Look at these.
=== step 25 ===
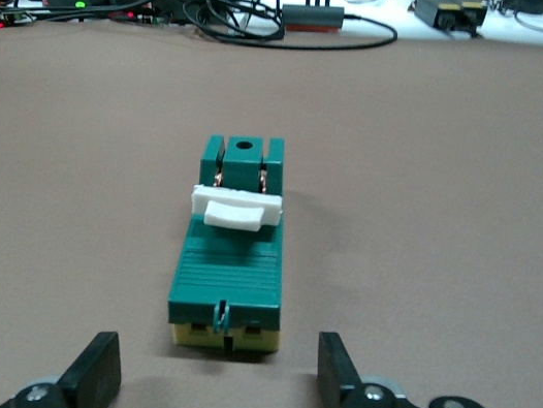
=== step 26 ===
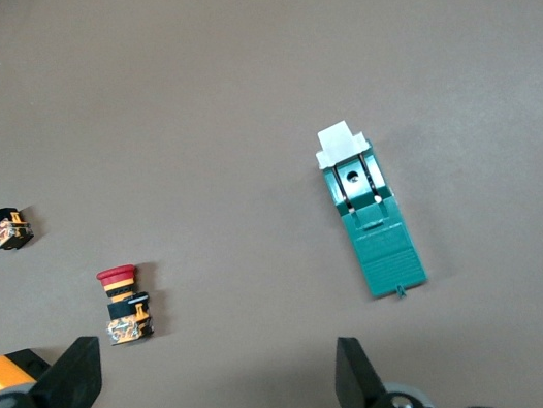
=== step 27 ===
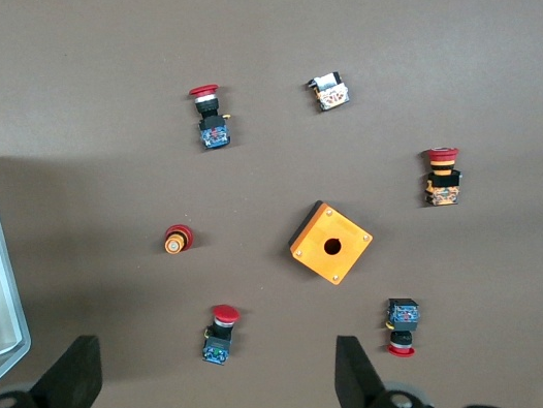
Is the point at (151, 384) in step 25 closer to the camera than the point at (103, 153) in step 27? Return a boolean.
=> True
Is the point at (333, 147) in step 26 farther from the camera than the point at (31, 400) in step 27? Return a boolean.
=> True
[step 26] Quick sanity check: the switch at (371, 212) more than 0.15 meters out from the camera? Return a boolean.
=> True
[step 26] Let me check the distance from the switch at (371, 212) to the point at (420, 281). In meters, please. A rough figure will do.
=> 0.07
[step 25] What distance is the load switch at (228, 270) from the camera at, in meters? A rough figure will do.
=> 0.16
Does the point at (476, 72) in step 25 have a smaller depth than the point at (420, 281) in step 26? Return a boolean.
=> False
